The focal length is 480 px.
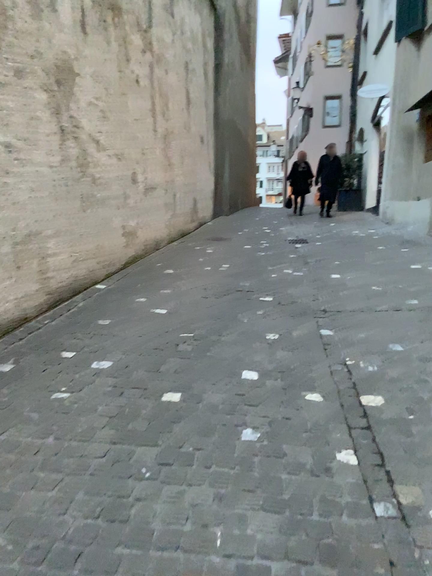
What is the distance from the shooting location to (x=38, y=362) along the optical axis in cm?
286

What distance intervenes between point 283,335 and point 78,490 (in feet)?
6.46

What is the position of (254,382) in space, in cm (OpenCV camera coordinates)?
(22, 56, 267)

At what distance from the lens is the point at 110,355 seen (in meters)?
2.98

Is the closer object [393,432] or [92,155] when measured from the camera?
[393,432]

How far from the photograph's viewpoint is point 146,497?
5.66 feet

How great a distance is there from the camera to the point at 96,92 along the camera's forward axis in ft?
14.7

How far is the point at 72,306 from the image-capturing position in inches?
155

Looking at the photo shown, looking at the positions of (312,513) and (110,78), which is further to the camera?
(110,78)

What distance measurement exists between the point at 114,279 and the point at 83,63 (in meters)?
2.01

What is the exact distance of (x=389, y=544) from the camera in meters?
1.54

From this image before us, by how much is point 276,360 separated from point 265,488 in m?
1.25

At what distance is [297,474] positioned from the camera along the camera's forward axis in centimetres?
187

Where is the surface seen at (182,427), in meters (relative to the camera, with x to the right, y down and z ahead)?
(-0.15, 0.67, 2.19)

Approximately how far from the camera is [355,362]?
9.72 feet

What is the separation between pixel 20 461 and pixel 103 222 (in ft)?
10.1

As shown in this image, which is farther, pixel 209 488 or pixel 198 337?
pixel 198 337

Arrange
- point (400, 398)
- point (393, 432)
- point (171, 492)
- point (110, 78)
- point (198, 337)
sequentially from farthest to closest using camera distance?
point (110, 78) > point (198, 337) > point (400, 398) > point (393, 432) > point (171, 492)

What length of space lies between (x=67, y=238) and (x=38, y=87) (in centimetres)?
117

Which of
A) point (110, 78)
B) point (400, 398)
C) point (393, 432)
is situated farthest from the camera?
point (110, 78)

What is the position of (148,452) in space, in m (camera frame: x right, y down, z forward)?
(-0.28, 0.71, 1.99)

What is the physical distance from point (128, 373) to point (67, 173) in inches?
78.5

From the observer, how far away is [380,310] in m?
3.96
